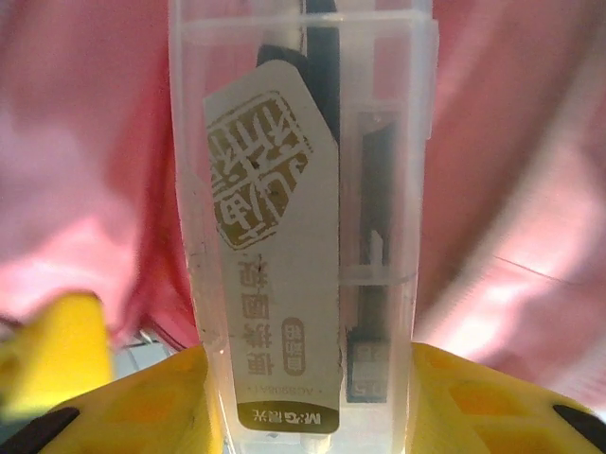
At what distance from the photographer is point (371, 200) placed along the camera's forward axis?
71 mm

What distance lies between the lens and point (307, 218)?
0.232 ft

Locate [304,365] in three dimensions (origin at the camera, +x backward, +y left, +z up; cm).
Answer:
(-7.6, 0.0, -2.8)

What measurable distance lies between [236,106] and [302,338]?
0.047 m

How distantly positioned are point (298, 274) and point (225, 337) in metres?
0.021

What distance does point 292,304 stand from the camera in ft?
0.244

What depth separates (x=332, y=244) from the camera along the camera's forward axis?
0.071m

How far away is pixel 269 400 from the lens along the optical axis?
0.078m

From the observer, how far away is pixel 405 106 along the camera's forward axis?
0.068 meters

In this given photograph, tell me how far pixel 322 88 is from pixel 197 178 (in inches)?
1.15

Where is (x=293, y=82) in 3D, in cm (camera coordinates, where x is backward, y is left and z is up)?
(-6.6, 0.2, 2.6)

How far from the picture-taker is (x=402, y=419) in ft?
0.266

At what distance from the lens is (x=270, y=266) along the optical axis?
0.073 m

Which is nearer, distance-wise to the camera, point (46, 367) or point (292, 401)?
point (292, 401)

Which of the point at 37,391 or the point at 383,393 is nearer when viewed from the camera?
the point at 383,393
